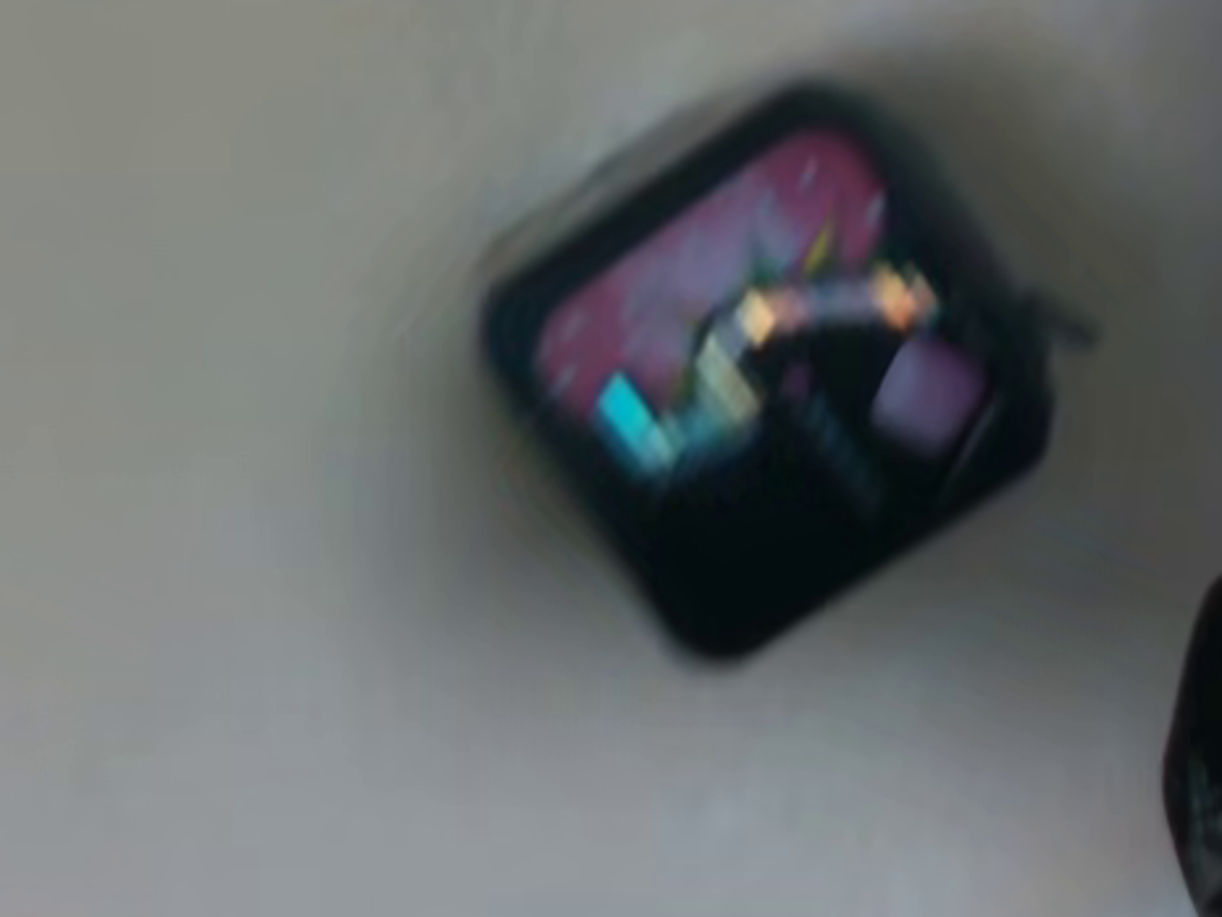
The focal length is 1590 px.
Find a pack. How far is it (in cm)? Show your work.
Location: (763, 358)
Endpoints: (580, 493), (972, 224)
Apparent size = √((972 - 580)² + (493 - 224)²) = 475 px
Actual size ≈ 4.5 cm
Distance = focal length · actual size / apparent size = 1590 · 4.5 / 475 = 15.1 cm
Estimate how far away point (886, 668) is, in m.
0.237
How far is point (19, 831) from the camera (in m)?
0.234
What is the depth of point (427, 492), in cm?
23.3
